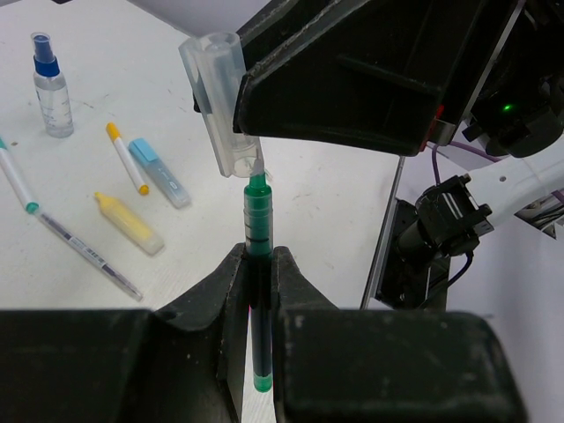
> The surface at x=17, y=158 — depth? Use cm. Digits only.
41.1
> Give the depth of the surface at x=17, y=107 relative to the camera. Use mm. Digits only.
449
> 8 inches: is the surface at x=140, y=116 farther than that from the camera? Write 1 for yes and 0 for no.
1
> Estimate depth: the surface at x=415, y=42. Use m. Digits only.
0.118
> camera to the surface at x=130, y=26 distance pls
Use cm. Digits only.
62.1
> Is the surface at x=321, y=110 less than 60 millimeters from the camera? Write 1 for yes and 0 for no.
0
